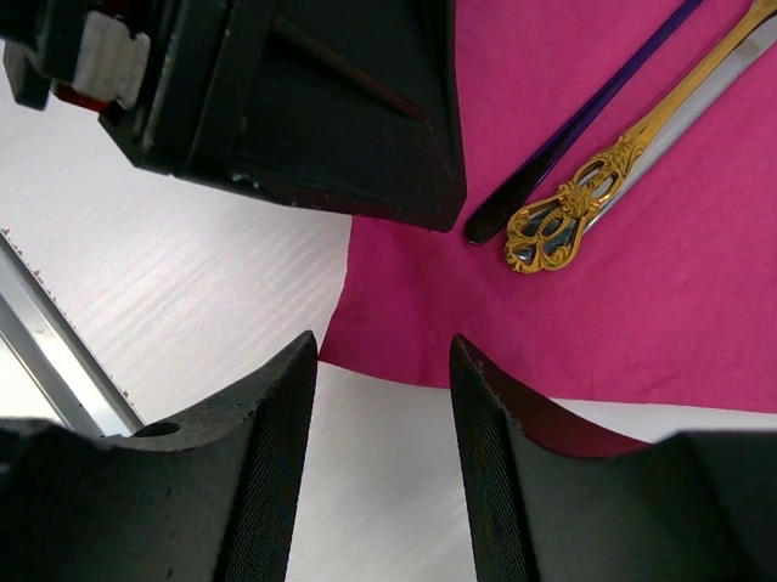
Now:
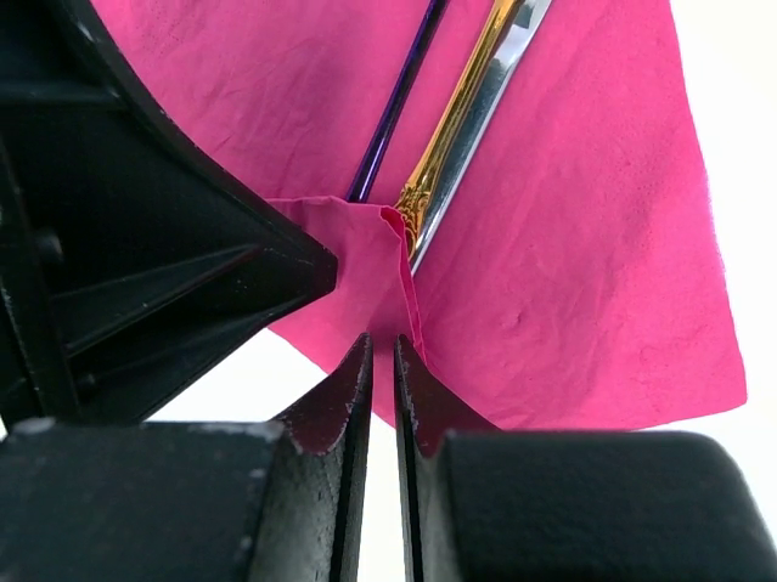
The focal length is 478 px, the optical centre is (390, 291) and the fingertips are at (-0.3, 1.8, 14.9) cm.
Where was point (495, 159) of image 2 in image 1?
[702, 139]
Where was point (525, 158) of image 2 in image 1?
[728, 146]
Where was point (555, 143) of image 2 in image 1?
[757, 143]
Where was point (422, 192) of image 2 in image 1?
[638, 143]
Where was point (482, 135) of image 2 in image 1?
[701, 114]
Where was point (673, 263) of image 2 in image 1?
out of view
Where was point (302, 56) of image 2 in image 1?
out of view
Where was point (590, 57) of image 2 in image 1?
out of view
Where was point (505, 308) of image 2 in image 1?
[676, 268]
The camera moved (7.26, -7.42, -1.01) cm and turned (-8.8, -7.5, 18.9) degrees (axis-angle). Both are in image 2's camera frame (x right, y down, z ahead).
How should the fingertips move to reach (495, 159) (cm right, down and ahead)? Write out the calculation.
In image 1: (702, 139)
Lens distortion: small
Without the rotation = (702, 139) rotated by (8.8, 7.5, -18.9) degrees = (737, -92)
Disparity in y = -92 - 159 = -251 px
Pixels from centre = -92 - 291 = -383 px
Depth = (focal length × move down - pixels from centre × move ahead) / disparity = (478 × (-7.42) - (-383) × (-1.01)) / (-251) = (-3546.76 - 386.83) / (-251) = -3933.59 / (-251) = 15.7 cm
Right of the camera = (x - centre x) × depth / focal length = (495 - 390) × 15.7 / 478 = 3.4 cm
Down from the camera = (y - centre y) × depth / focal length = (159 - 291) × 15.7 / 478 = -4.3 cm
From the fingertips = (right, down, depth) - fingertips = (3.4, -4.3, 15.7) - (-0.3, 1.8, 14.9) = (3.7, -6.1, 0.8) cm
Would closing now pinch that exact spot? no
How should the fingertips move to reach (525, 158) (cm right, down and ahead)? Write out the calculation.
In image 1: (728, 146)
Lens distortion: small
Without the rotation = (728, 146) rotated by (8.8, 7.5, -18.9) degrees = (772, -96)
Disparity in y = -96 - 158 = -254 px
Pixels from centre = -96 - 291 = -387 px
Depth = (focal length × move down - pixels from centre × move ahead) / disparity = (478 × (-7.42) - (-387) × (-1.01)) / (-254) = (-3546.76 - 390.87) / (-254) = -3937.63 / (-254) = 15.5 cm
Right of the camera = (x - centre x) × depth / focal length = (525 - 390) × 15.5 / 478 = 4.4 cm
Down from the camera = (y - centre y) × depth / focal length = (158 - 291) × 15.5 / 478 = -4.3 cm
From the fingertips = (right, down, depth) - fingertips = (4.4, -4.3, 15.5) - (-0.3, 1.8, 14.9) = (4.7, -6.1, 0.6) cm
Would closing now pinch that exact spot? no
